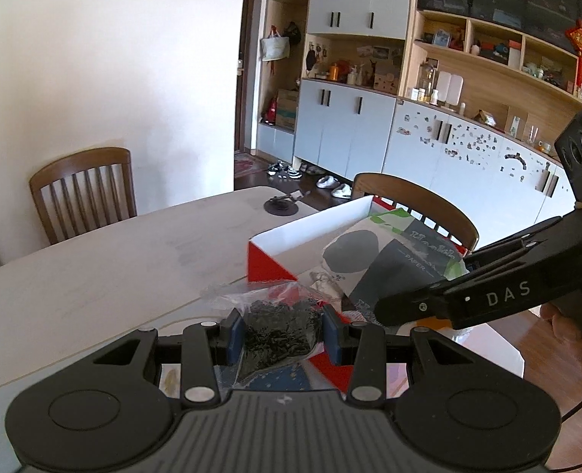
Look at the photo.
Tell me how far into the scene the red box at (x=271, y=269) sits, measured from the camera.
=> About 13.3in.
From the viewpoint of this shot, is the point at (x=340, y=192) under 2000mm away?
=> No.
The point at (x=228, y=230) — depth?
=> About 22.2in.
